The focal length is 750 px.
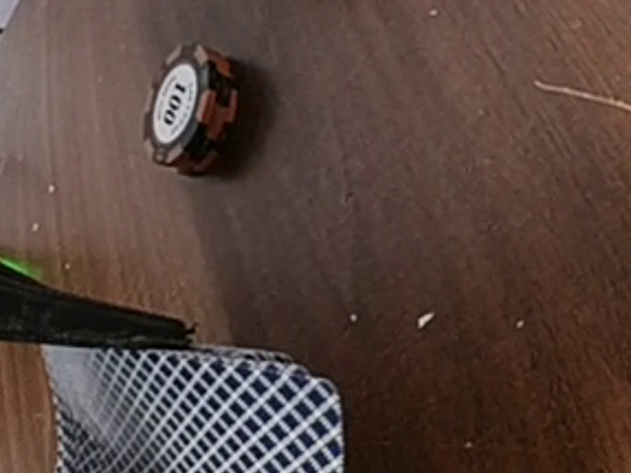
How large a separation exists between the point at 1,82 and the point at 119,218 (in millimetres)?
238

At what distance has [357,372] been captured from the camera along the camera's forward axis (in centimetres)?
16.9

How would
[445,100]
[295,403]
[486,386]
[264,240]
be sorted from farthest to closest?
[264,240], [445,100], [486,386], [295,403]

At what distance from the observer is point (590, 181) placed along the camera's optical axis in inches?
5.21

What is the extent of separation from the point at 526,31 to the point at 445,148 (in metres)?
0.031

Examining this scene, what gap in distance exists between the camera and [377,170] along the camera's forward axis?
0.578 feet

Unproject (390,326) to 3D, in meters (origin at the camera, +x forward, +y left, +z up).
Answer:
(0.165, -0.016, -0.020)

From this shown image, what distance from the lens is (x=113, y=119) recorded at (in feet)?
0.971

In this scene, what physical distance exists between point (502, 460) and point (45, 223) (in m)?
0.261

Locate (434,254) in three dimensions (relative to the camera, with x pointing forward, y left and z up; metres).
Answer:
(0.158, -0.025, -0.004)

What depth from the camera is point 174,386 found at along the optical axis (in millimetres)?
124

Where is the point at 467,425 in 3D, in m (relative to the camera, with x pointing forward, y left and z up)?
(0.145, -0.030, -0.038)

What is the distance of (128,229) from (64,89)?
12.0cm

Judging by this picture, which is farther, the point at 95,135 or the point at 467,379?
the point at 95,135

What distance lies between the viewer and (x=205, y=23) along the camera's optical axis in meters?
0.252

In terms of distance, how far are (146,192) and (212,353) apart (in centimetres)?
15.2

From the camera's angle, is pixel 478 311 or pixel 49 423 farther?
pixel 49 423

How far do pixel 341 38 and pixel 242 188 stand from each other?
0.053m

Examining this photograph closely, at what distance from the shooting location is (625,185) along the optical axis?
0.126 meters

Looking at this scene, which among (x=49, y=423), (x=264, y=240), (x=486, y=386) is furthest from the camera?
(x=49, y=423)

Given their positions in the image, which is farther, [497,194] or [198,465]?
[497,194]

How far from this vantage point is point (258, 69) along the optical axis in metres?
0.222

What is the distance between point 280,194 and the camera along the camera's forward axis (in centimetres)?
20.2
